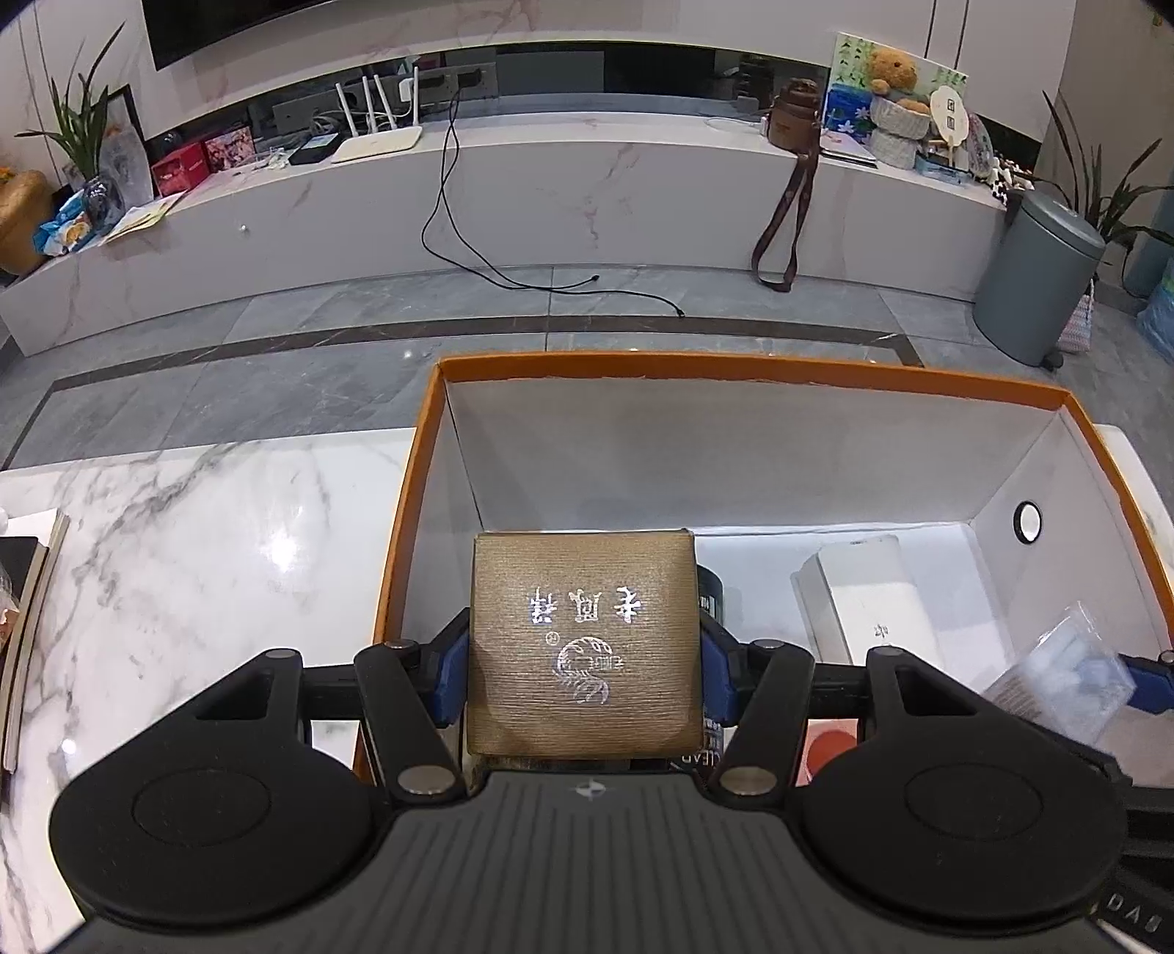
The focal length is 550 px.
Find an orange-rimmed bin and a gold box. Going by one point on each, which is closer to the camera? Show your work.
Orange-rimmed bin: pixel (734, 365), depth ≈ 18.6 cm
Gold box: pixel (584, 632), depth ≈ 12.3 cm
Comparison: 12.3 < 18.6
Answer: gold box
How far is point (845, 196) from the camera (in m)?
0.967
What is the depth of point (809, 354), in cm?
98.1
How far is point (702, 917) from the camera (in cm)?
3.9
